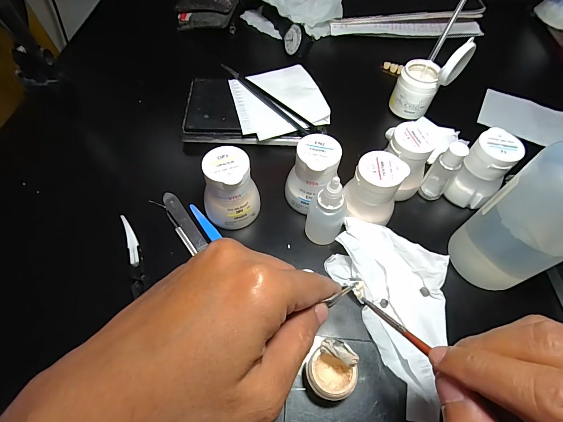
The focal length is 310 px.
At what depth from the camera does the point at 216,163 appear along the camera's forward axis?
241 mm

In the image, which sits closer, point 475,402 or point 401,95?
point 475,402

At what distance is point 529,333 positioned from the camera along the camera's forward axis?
12.6 cm

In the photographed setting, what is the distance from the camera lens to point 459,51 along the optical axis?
0.970 ft

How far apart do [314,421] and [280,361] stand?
0.09 metres

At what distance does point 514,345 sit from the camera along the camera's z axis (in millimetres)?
127

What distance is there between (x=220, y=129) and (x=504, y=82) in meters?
0.58

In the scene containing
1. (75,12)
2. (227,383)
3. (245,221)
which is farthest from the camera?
(75,12)

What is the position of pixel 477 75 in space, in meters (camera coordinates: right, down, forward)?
(0.399, -0.277, 0.633)

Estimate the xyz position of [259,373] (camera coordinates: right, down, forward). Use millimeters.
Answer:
(-9, 70, 134)

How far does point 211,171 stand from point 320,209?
0.09 meters

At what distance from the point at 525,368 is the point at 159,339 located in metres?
0.14

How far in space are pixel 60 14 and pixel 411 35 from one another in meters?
0.58

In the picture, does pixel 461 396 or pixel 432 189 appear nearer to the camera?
pixel 461 396

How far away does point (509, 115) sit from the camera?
36.9 cm

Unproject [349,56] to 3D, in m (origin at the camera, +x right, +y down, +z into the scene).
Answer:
(0.105, -0.237, 0.477)

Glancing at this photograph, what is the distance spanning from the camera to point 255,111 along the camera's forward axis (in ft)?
1.08

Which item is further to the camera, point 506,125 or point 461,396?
point 506,125

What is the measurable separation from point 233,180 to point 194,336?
13.2cm

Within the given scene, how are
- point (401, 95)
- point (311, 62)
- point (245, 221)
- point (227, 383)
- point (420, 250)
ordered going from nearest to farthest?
point (227, 383) → point (420, 250) → point (245, 221) → point (401, 95) → point (311, 62)

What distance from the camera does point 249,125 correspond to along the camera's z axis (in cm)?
32.1

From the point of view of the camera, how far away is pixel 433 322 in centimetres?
23.2

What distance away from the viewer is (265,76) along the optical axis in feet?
1.18
